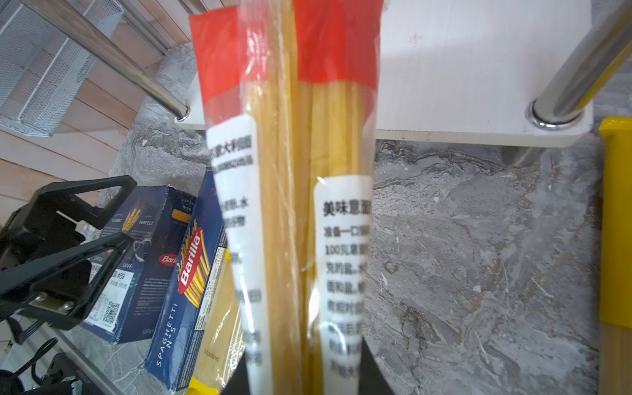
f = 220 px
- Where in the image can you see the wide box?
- (x=146, y=239)
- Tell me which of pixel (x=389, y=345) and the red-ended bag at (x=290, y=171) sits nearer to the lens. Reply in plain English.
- Checking pixel (x=389, y=345) against the red-ended bag at (x=290, y=171), the one with less depth is the red-ended bag at (x=290, y=171).
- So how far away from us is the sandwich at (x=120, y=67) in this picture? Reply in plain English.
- I don't see a sandwich.
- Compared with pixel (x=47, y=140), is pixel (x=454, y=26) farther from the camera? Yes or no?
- no
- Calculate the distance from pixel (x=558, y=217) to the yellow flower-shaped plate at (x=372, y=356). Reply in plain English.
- I can't see the yellow flower-shaped plate here.
